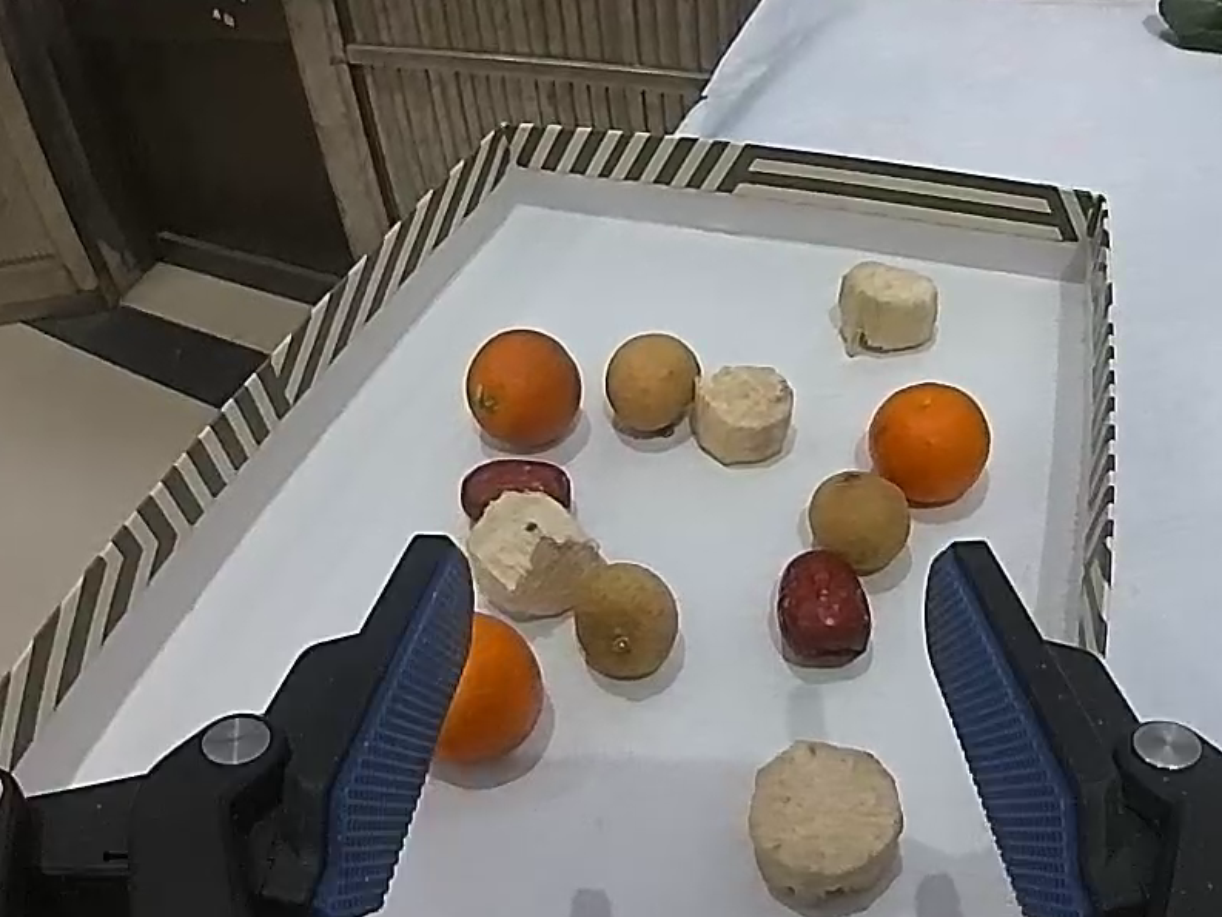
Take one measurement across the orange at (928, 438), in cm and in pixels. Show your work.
Physical span ≈ 3.1 cm
Opposite edges: (886, 401), (975, 480)
Span in the image = √((975 - 886)² + (480 - 401)²) = 119 px
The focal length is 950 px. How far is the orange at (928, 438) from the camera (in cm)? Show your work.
Distance from the camera = focal length · physical span / span in the image = 950 · 3.1 / 119 = 24.7 cm
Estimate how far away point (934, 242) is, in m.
0.325
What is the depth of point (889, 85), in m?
0.445
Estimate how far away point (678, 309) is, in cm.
31.7
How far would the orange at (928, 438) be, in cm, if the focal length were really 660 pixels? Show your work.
Distance from the camera = focal length · physical span / span in the image = 660 · 3.1 / 119 = 17.2 cm
